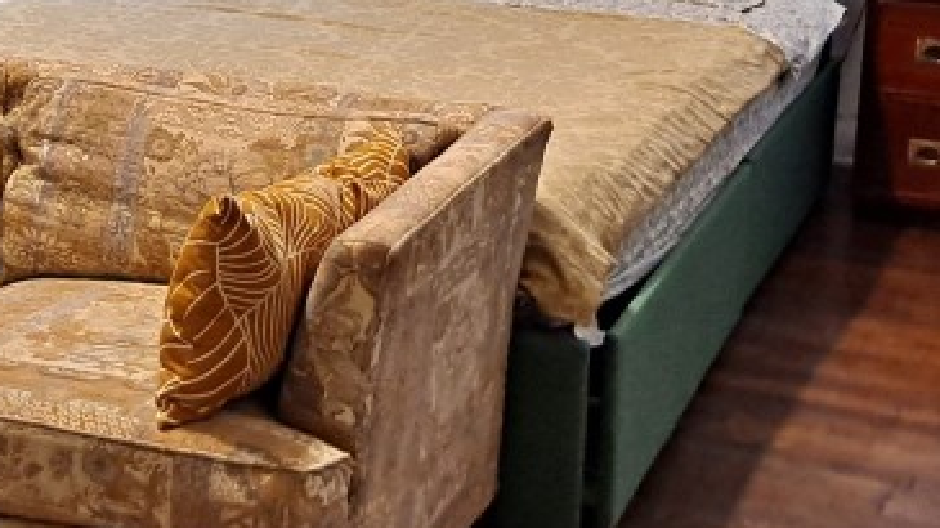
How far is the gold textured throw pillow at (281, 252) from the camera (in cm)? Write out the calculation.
Edge pixels: (367, 129), (166, 427)
Physical size ≈ 40.6 cm
Size in the image = √((367 − 166)² + (427 − 129)²) = 359 px
Focal length ≈ 1820 px
Depth = focal length × physical size ÷ size in the image = 1820 × 40.6 ÷ 359 = 205.8 cm
